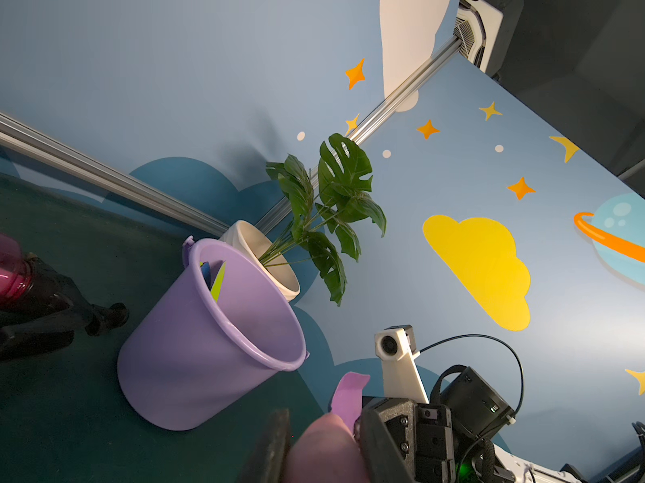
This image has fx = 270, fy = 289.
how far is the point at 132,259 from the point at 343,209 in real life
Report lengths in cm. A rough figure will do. 42
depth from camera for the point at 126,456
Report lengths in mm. 275
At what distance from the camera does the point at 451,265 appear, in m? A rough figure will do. 0.74
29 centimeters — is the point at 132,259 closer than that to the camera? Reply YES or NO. NO
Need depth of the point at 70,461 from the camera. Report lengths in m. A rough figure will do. 0.24
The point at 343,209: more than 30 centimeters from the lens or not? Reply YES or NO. YES
